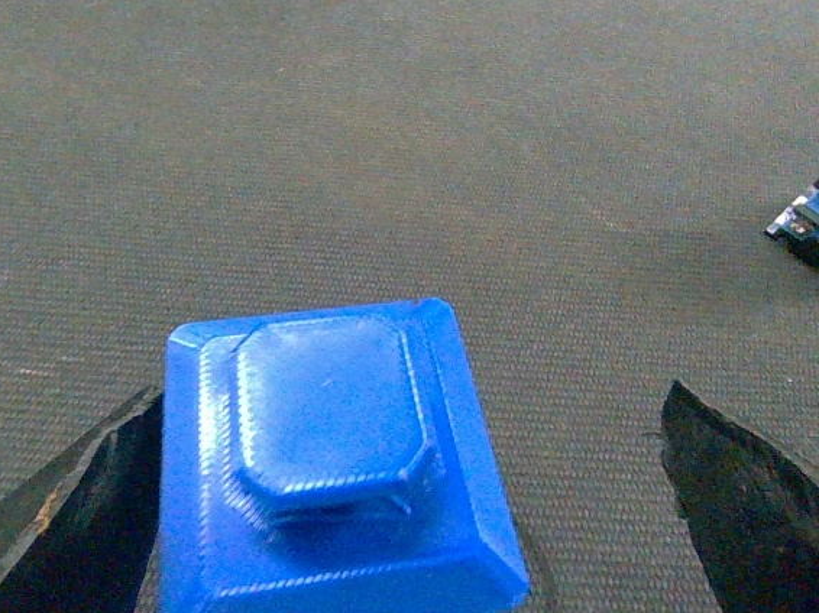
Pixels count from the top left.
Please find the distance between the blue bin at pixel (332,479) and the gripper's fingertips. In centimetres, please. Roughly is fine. 4cm
